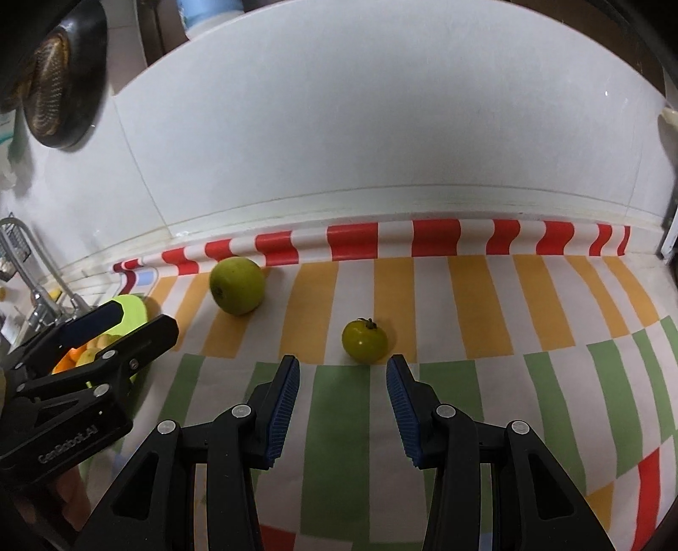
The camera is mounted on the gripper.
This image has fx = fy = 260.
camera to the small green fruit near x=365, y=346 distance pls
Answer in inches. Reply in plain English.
From where the picture was taken, the small green fruit near x=365, y=346 is about 6.2 in away.

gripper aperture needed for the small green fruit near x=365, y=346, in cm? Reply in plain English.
The real-world width of the small green fruit near x=365, y=346 is close to 3.1 cm.

